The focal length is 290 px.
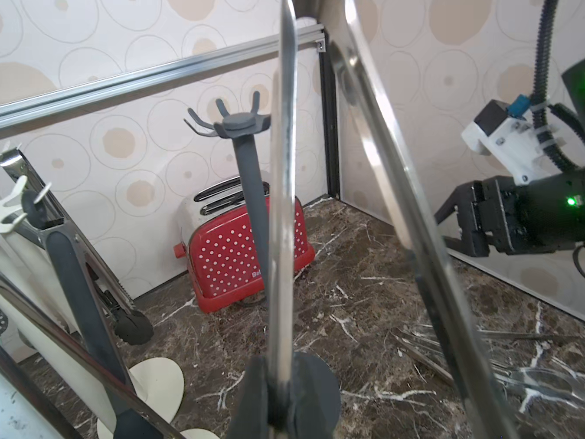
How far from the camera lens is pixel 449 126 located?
0.610m

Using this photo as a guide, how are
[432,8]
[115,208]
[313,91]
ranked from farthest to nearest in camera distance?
[313,91], [115,208], [432,8]

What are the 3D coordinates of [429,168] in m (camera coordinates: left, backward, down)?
(-0.313, -0.685, -0.112)

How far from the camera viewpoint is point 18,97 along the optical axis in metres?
0.451

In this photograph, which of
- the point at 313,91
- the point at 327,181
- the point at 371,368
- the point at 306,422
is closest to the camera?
the point at 306,422

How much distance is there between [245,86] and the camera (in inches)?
26.88

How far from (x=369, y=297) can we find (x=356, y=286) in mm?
37

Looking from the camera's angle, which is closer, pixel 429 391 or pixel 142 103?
pixel 429 391

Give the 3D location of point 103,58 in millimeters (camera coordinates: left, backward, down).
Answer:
(346, -502, -275)

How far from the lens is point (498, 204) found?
0.892 feet

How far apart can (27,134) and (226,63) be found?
38.9 cm

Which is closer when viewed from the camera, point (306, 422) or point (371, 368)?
point (306, 422)

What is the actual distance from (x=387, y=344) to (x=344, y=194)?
0.536m

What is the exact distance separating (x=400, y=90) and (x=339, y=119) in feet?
0.714

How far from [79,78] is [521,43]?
742 millimetres

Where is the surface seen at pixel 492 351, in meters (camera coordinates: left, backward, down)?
(-0.310, -0.481, 0.192)

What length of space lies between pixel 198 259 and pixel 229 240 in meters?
0.066

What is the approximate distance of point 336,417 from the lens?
428 mm

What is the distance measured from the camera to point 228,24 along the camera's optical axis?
608 mm

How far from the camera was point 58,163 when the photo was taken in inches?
20.47

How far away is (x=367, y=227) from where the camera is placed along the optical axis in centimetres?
76.8

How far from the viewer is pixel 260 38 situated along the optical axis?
64.6 cm

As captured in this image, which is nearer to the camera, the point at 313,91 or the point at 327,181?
the point at 313,91
